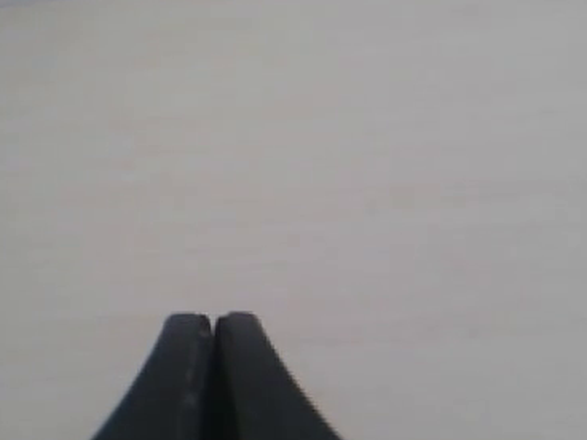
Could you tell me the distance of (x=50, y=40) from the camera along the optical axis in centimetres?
60.9

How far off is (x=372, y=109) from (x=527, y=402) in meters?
0.22

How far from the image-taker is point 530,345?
348mm

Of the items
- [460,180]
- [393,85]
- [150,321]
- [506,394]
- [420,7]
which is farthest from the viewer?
[420,7]

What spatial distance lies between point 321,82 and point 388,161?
0.10 m

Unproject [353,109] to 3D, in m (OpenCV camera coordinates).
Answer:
(0.038, -0.070, 0.498)

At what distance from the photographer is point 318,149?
46.7 cm

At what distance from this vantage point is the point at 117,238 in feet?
1.36

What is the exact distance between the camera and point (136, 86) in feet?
1.78

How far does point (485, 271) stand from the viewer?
0.38 meters

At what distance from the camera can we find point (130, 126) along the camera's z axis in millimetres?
502

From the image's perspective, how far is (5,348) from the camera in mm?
359

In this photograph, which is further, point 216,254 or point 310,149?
point 310,149

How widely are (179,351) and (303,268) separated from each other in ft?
0.95

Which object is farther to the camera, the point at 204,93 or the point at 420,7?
the point at 420,7

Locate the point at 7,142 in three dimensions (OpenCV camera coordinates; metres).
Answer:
(-0.187, -0.050, 0.496)

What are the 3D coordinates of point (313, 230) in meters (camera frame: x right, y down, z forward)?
(0.010, 0.005, 0.411)

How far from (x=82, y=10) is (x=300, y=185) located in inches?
12.73

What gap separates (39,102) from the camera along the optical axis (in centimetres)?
53.4

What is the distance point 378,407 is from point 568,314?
96 mm

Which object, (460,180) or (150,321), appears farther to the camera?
(460,180)

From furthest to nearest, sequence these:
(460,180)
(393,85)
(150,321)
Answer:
(393,85) → (460,180) → (150,321)

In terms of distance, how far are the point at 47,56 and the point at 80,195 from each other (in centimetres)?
19.2
